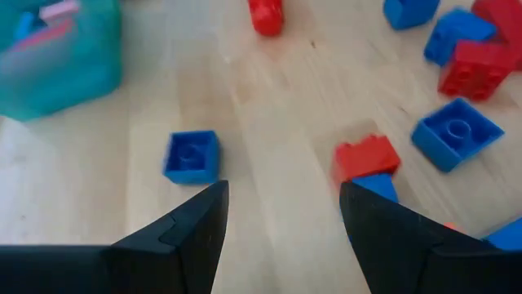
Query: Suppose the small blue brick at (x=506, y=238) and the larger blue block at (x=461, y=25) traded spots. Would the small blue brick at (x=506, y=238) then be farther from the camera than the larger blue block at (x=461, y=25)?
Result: yes
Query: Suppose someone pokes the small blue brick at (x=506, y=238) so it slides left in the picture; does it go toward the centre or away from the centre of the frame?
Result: toward the centre
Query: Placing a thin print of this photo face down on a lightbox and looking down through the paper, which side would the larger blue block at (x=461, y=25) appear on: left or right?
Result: left
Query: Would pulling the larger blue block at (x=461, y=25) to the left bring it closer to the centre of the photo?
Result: yes
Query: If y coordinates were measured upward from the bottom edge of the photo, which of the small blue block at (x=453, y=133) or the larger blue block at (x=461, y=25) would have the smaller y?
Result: the small blue block
